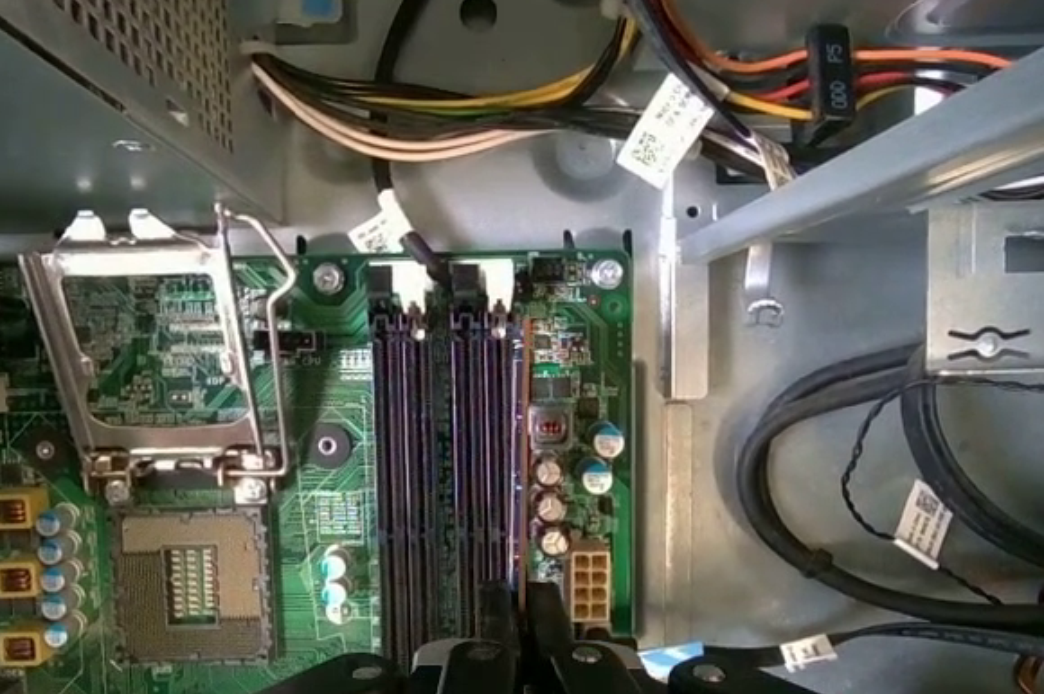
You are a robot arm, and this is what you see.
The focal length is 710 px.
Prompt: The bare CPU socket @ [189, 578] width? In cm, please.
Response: 3.9 centimeters.

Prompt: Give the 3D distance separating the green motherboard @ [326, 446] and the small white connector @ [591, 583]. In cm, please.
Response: 7.7 centimeters.

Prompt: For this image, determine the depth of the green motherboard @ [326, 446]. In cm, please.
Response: 18.6 centimeters.

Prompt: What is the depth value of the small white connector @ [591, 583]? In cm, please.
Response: 17.9 centimeters.

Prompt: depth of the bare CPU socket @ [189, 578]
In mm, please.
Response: 188 millimeters.

